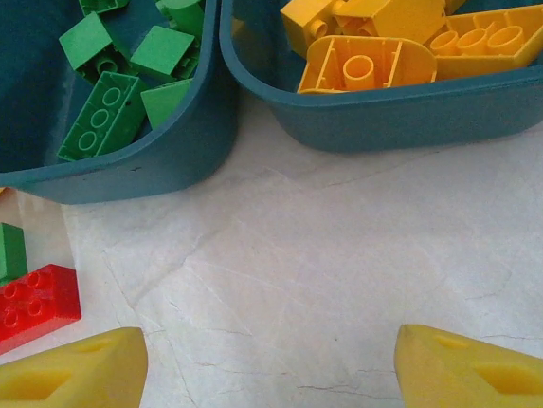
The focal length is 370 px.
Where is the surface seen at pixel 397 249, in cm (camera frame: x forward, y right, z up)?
(17.7, 5.9, -2.1)

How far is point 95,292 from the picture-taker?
0.703 feet

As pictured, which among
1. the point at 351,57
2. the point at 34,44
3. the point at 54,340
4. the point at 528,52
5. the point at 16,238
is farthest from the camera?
the point at 34,44

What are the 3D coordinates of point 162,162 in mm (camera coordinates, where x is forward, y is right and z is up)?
(175, -52, 20)

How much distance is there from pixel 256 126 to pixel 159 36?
96mm

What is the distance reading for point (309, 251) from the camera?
7.39 inches

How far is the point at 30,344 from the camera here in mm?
214

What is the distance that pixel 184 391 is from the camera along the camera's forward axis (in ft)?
0.595

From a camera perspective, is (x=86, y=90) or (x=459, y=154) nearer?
(x=459, y=154)

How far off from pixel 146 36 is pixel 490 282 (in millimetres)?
248

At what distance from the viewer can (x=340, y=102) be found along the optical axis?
0.135 meters

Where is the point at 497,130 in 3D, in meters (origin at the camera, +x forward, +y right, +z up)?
(0.163, 0.098, 0.032)

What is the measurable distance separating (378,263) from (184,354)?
0.107 metres

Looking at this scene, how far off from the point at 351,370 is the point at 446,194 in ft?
0.305

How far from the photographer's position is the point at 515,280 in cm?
15.9

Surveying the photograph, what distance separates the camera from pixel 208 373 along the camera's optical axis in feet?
0.593

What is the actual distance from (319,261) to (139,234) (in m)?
0.108

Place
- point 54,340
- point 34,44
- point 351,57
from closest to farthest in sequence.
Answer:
point 351,57, point 54,340, point 34,44

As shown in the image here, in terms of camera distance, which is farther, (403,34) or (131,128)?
(131,128)

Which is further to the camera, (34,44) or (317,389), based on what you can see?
(34,44)

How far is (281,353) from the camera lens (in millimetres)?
175

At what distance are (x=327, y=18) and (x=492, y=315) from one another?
0.164 metres

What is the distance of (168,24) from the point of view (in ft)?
0.888
